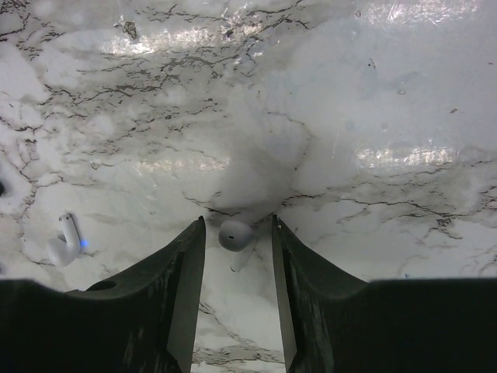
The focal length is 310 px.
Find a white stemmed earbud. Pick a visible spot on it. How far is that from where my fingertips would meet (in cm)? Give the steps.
Where the fingertips would meet: pixel (238, 228), depth: about 14.9 cm
White stemmed earbud: pixel (63, 252), depth: about 17.3 cm
Forward = object depth - fingertip depth = 17.3 - 14.9 = 2.4 cm
Right of the fingertips: about -10.1 cm
Down from the fingertips: about 1.7 cm
Total distance = sqrt(forward^2 + right^2 + down^2) = sqrt(2.4^2 + (-10.1)^2 + 1.7^2) = 10.5 cm
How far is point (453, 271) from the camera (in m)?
0.144
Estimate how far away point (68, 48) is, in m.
0.135
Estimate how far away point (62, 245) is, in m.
0.175
